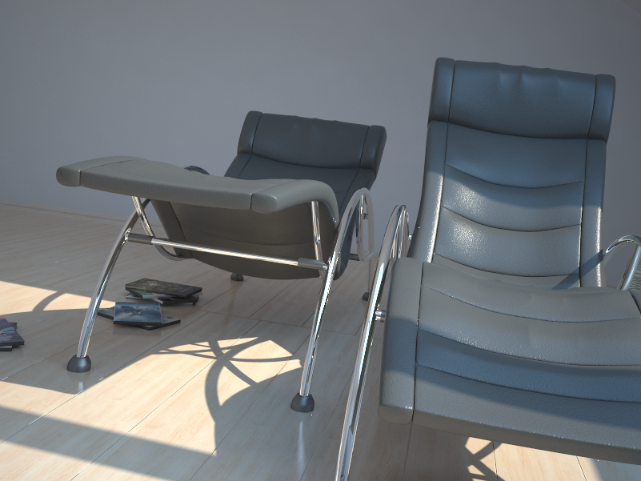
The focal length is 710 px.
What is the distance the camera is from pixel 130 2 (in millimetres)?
5594

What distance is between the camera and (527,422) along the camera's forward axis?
4.54ft

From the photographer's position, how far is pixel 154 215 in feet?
18.9

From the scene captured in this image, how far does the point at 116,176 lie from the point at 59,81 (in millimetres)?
4307

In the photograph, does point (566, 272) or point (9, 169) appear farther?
point (9, 169)

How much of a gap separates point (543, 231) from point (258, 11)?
3.53 meters

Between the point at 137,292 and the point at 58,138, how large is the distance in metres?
3.01

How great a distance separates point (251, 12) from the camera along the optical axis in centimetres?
542

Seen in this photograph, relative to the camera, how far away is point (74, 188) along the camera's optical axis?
5867 mm

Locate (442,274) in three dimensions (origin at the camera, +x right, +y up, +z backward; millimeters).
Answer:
(318, -88, -1844)

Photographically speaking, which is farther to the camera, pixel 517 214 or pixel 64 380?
pixel 517 214

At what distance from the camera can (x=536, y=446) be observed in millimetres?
1377

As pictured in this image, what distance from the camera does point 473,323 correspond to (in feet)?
5.45

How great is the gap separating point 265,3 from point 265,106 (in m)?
0.77

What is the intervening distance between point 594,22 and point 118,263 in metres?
3.64

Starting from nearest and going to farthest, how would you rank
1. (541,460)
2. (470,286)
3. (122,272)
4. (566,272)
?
(470,286) → (541,460) → (566,272) → (122,272)

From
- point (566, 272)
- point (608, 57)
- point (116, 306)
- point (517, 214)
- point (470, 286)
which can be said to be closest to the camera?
point (470, 286)

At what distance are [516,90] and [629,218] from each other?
2695 millimetres

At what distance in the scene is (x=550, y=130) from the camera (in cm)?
283

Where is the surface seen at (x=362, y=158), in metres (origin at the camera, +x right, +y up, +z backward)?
(0.21, 0.41, -3.53)

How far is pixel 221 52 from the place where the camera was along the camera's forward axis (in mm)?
5502

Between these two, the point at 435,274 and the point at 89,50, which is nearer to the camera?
the point at 435,274

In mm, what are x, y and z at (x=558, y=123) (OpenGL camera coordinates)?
(959, 470, -2814)
